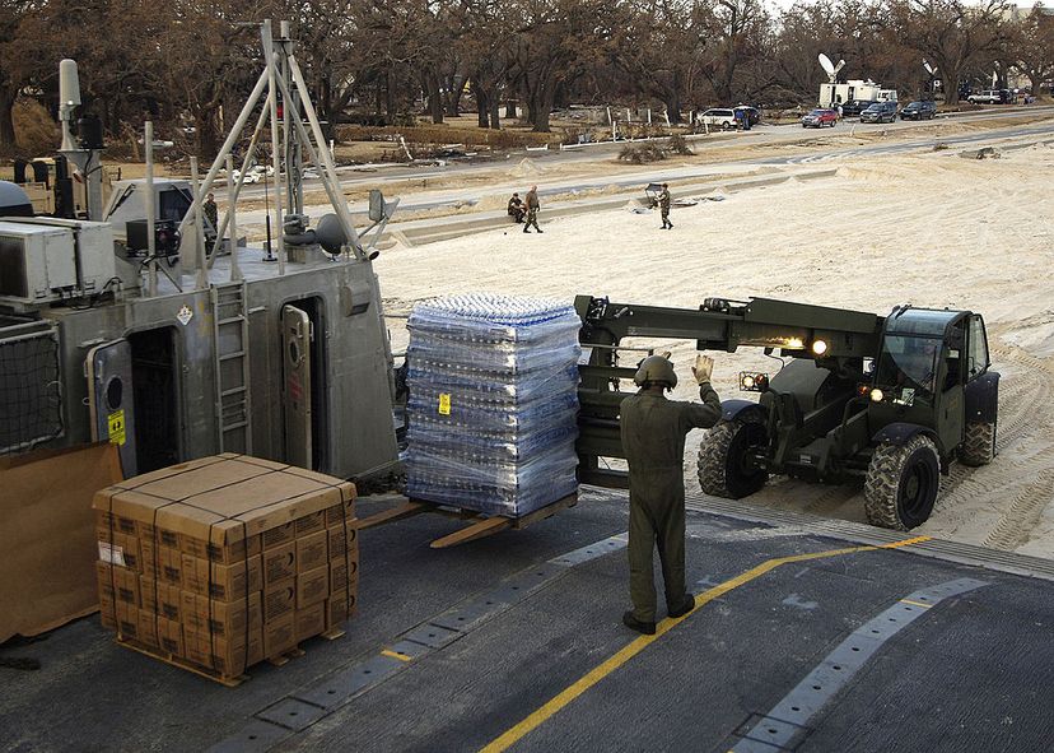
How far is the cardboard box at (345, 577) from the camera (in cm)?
744.5
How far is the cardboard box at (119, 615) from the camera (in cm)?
733.2
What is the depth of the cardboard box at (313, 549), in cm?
719.9
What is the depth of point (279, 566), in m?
7.004
